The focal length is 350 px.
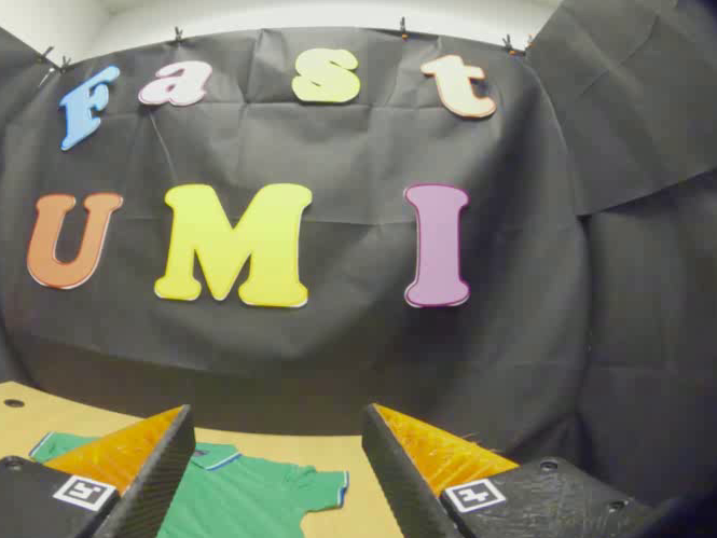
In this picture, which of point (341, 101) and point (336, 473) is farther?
point (341, 101)

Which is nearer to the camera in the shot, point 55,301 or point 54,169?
point 55,301

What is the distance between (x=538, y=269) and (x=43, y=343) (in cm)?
126.3

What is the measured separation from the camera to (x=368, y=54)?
2.817 feet

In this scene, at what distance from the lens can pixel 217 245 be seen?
2.333 ft

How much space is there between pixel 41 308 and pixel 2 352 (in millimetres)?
241

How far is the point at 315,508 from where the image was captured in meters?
0.404

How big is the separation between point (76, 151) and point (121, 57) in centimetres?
48.8

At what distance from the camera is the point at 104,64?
78.0cm

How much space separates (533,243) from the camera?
2.532 ft

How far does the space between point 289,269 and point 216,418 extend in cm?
43.0

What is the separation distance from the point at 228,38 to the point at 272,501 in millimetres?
1384

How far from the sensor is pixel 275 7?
1.127 metres

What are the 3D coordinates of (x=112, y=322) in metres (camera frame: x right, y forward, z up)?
(-0.554, 0.632, -0.150)

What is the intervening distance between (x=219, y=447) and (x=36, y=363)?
22.60 inches

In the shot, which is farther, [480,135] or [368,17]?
[368,17]

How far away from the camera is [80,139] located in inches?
28.49

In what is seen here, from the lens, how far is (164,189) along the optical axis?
724 millimetres

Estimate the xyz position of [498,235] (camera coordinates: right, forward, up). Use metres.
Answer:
(0.341, 0.774, 0.086)

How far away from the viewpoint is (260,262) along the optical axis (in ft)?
2.342

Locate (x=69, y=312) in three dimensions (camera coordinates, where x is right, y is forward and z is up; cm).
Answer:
(-69.0, 61.0, -13.1)

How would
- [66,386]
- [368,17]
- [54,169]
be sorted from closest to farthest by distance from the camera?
1. [66,386]
2. [54,169]
3. [368,17]

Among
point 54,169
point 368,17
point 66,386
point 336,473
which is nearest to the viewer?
point 336,473
